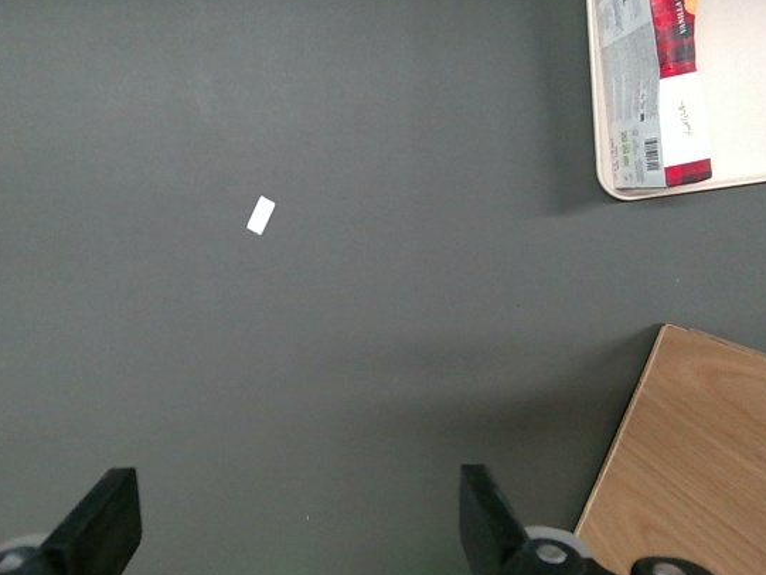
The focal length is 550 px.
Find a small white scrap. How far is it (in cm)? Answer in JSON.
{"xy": [261, 215], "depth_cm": 57.9}
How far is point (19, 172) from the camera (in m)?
0.576
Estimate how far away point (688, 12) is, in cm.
44.4
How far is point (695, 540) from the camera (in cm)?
45.6
